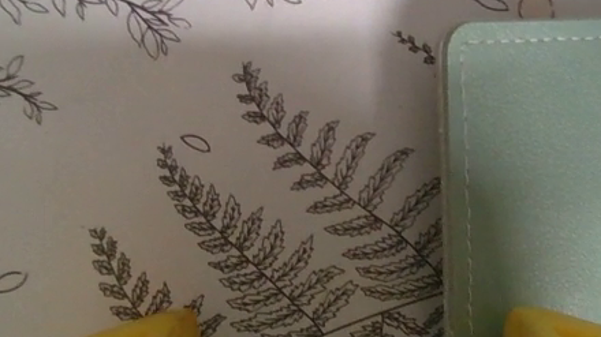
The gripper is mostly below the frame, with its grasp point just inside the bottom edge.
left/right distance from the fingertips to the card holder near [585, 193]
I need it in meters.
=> Around 0.043 meters to the right.
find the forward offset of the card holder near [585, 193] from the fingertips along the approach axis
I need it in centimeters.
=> 1.6 centimeters from the fingertips.
